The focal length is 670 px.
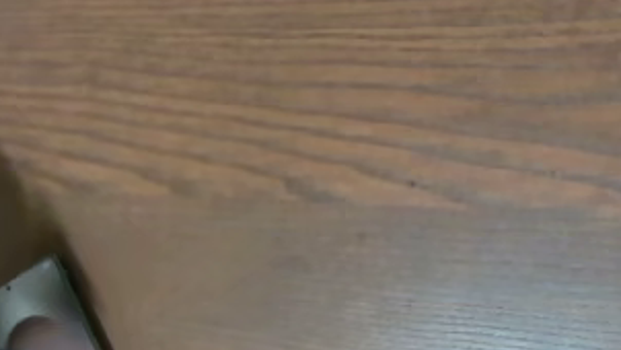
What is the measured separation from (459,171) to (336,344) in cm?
11.6

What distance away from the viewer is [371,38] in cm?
35.3

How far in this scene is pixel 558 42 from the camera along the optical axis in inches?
11.99

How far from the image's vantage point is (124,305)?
17.11 inches

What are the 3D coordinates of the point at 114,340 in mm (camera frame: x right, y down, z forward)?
(-123, 106, 439)

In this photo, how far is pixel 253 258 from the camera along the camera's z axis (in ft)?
1.272

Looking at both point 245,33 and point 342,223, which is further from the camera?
point 245,33

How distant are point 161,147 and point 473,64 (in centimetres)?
19.9

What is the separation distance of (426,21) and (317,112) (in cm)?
7.6

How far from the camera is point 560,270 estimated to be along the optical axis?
0.302 meters

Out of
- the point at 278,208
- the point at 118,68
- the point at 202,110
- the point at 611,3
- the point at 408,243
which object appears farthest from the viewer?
the point at 118,68

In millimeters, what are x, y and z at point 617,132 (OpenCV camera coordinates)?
(140, -20, 290)

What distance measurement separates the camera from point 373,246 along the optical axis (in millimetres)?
351

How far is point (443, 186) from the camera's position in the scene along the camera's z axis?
0.332 meters

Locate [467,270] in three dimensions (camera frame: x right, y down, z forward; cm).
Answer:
(7.9, 4.8, 32.4)

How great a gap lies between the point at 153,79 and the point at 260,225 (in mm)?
116

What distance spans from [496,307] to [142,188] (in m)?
0.229

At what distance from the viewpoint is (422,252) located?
1.104ft

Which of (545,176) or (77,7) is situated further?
(77,7)

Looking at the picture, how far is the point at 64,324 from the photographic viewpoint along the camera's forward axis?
0.449 metres

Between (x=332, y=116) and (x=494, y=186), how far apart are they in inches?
3.82

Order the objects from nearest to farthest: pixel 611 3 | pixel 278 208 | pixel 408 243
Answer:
pixel 611 3, pixel 408 243, pixel 278 208

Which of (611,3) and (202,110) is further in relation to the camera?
(202,110)
